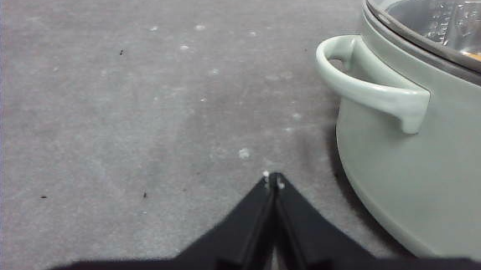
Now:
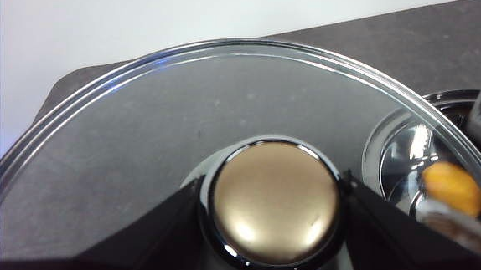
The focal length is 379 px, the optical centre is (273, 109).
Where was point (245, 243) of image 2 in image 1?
moved
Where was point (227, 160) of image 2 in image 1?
moved
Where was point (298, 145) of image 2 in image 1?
moved
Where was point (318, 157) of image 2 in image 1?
moved
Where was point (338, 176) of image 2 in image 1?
on the gripper
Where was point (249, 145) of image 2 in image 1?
moved
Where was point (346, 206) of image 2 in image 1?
on the gripper
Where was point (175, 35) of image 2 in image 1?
out of view
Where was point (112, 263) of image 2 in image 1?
on the gripper
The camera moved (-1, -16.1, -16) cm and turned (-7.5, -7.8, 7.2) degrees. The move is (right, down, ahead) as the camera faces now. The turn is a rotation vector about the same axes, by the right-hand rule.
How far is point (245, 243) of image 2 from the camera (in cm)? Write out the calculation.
Match in image 1: it moved, so can't triangulate
Depth ≈ 9.8 cm
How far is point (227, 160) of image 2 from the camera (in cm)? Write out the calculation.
Match in image 1: it moved, so can't triangulate
Depth ≈ 11.3 cm
